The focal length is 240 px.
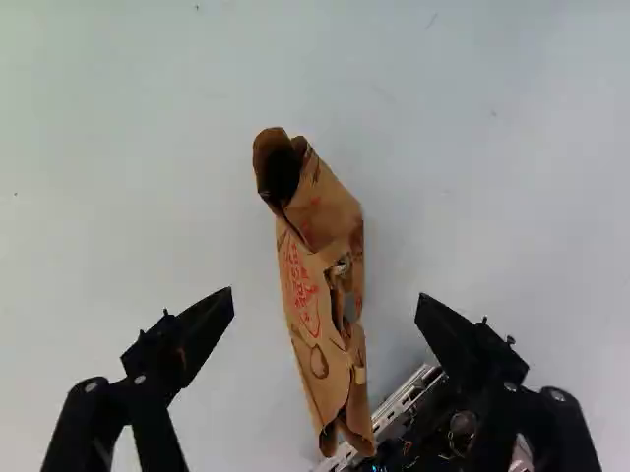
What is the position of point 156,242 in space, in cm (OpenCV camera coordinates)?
(-40.8, -0.8, 57.3)

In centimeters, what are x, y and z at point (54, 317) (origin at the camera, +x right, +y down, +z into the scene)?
(-71.6, 19.2, 60.6)

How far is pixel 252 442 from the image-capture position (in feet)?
2.151

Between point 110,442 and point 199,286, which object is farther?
point 199,286

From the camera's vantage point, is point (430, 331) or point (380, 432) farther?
point (380, 432)

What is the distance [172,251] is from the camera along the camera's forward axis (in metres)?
0.576

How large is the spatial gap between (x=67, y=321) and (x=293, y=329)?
0.630 metres

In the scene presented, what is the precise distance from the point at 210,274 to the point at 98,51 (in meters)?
0.565

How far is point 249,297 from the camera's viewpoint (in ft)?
1.941

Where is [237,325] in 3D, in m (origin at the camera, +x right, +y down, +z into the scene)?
(-0.219, 0.207, 0.604)

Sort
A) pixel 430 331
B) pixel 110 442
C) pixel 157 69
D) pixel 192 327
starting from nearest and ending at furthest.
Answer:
pixel 110 442
pixel 192 327
pixel 430 331
pixel 157 69

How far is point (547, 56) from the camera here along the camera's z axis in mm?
493

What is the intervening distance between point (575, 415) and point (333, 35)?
666 mm

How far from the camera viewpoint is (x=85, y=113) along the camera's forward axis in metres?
0.530

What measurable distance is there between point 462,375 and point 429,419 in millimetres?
515

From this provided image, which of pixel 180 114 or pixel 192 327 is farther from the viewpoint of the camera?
pixel 180 114

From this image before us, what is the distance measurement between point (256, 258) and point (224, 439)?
21.17 inches

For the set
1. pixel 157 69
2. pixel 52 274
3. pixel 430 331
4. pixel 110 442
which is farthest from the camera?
pixel 52 274

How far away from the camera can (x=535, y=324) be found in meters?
0.591

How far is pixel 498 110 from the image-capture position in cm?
51.3

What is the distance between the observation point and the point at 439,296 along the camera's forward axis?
22.94 inches

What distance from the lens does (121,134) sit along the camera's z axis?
0.536 m

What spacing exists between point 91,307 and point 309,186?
2.383 ft
